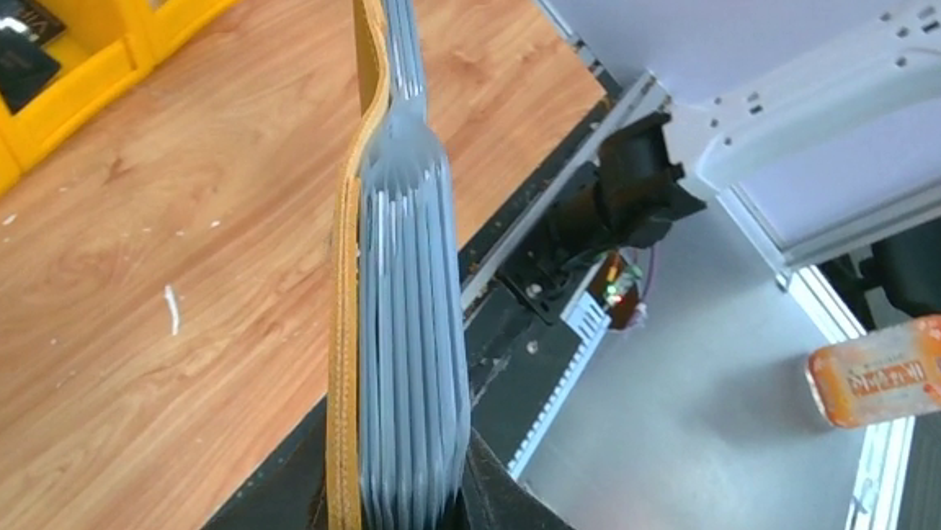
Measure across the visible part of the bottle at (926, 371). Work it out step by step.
Actual size ≈ 9.9 cm
Endpoints: (913, 319), (936, 411)
Size in pixels = √((936 − 913)² + (411 − 319)²) = 95 px
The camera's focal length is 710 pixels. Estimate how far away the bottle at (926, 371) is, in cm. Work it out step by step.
Distance = focal length × actual size ÷ size in pixels = 710 × 9.9 ÷ 95 = 74.0 cm
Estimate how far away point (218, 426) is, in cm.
44.7
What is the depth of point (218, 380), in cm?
45.5
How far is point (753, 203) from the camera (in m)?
0.86
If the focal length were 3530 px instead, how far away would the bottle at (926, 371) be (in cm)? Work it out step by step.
Distance = focal length × actual size ÷ size in pixels = 3530 × 9.9 ÷ 95 = 367.9 cm
